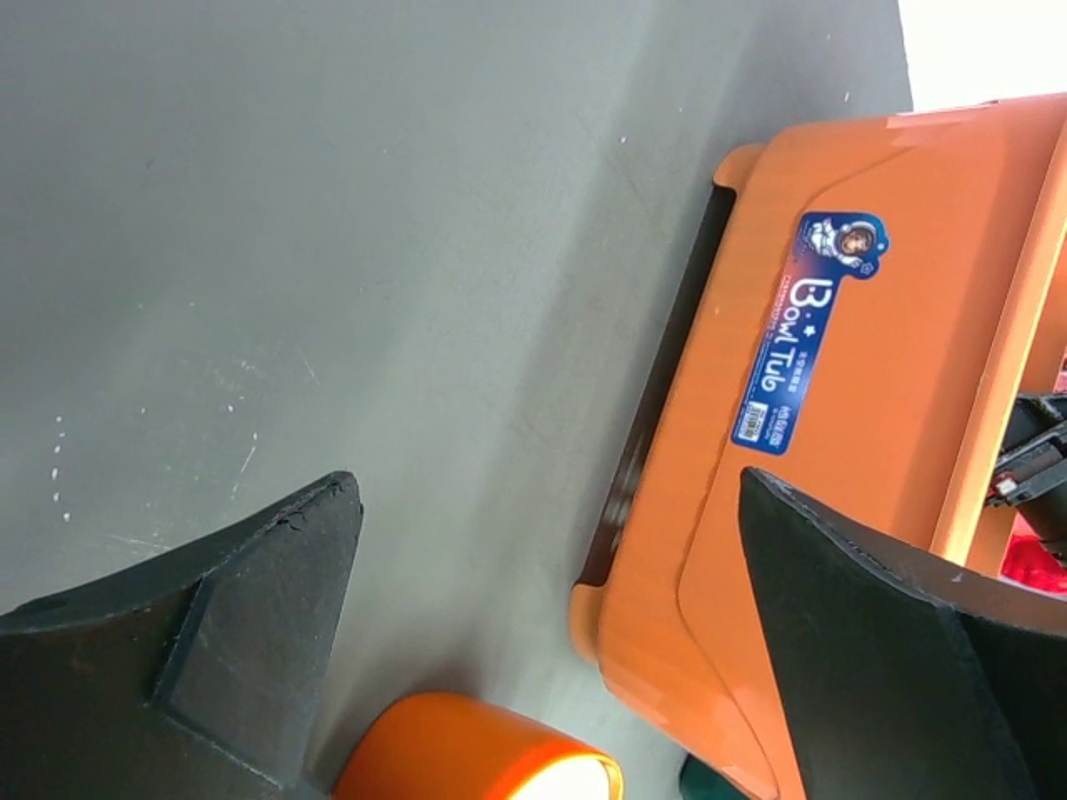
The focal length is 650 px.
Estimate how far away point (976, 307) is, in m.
0.256
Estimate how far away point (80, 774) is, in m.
0.066
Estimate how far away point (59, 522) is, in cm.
16.7
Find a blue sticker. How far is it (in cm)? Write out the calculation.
Pixel: (839, 245)
Opposite edges: (771, 452), (851, 212)
Span in pixels = sqrt((851 - 771)^2 + (452 - 212)^2) = 253 px
Physical span: about 11.9 cm
Distance from the camera = focal length * physical span / span in pixels = 650 * 11.9 / 253 = 30.6 cm
